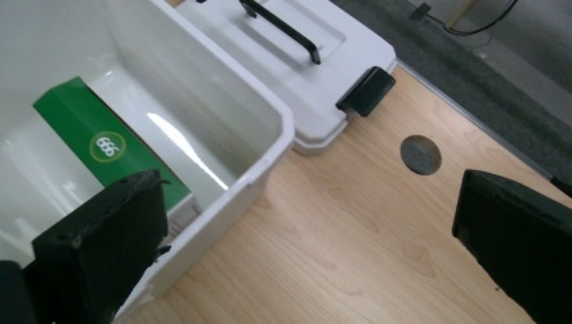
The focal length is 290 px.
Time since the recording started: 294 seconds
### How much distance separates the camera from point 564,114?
Approx. 104.8 centimetres

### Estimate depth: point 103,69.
Approx. 31.2 centimetres

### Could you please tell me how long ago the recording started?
The recording started 294 seconds ago.

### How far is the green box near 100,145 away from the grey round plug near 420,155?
Approx. 30.6 centimetres

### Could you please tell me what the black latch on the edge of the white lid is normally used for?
Fastening the lid shut

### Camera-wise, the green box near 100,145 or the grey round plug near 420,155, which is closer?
The green box

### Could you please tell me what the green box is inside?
A white plastic container

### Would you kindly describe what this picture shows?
A green box lies in an open white plastic container on a light wooden surface, with a white lid beside it and dark gripper fingers at the edges of the view.

